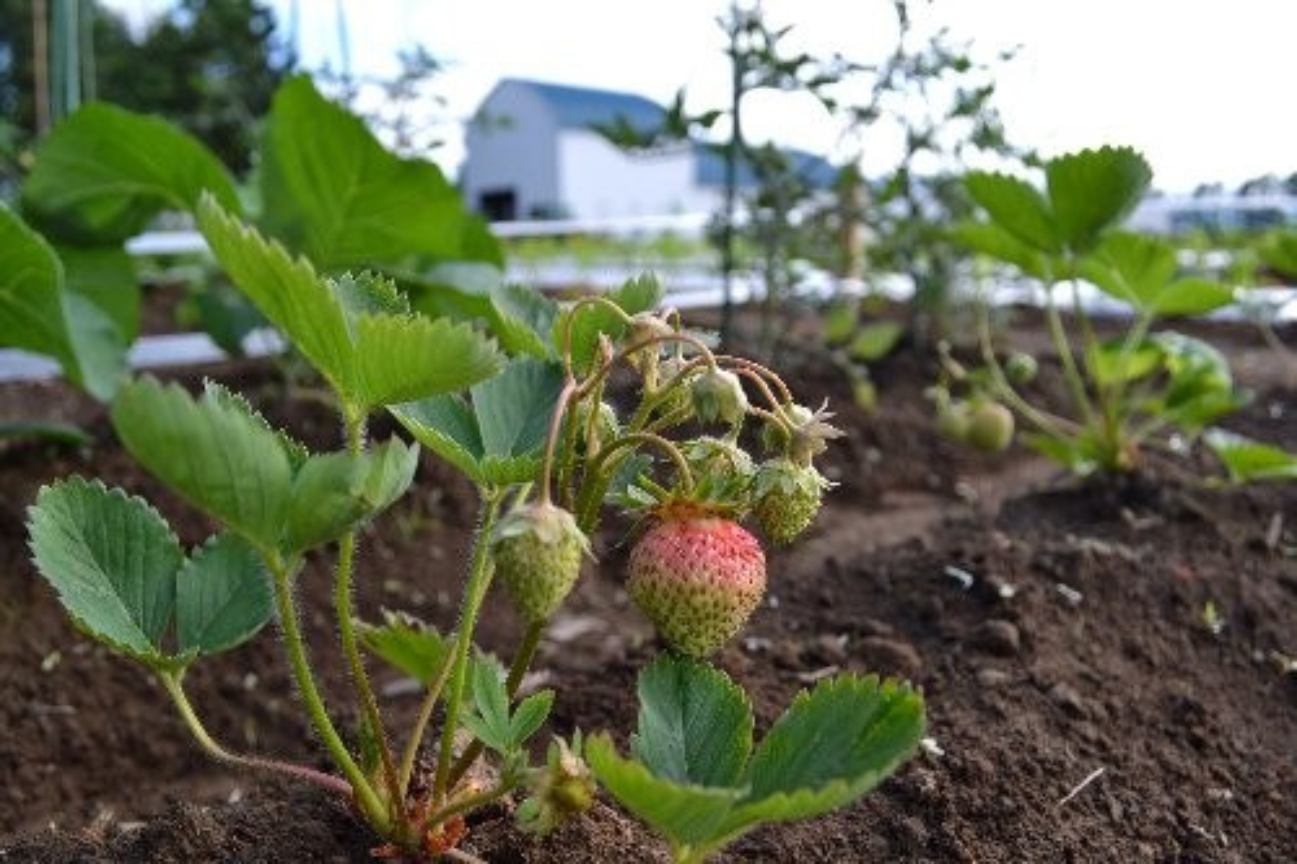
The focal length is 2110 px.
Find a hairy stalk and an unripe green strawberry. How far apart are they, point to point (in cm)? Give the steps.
Hairy stalk: at (354, 642), depth ~ 45.3 cm
Unripe green strawberry: at (696, 582), depth ~ 43.8 cm
Gap in the image plane ~ 7.5 cm
Depth gap = 45.3 - 43.8 = 1.5 cm
Distance = sqrt(gap in the image plane**2 + depth gap**2) = sqrt(7.5**2 + 1.5**2) = 7.6 cm
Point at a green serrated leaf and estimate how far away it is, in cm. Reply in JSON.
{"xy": [348, 323], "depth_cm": 41.4}
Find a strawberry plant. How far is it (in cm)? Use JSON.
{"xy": [520, 546], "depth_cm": 41.1}
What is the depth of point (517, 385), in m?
0.467
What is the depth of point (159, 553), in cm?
47.5
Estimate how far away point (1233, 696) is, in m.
0.635
